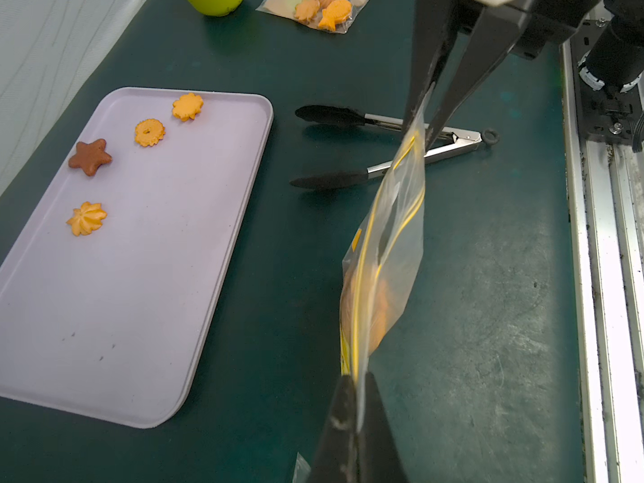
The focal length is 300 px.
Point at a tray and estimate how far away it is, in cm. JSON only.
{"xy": [82, 337], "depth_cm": 32.0}
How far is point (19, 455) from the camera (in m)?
0.283
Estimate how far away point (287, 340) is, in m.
0.304
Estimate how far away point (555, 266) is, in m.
0.311
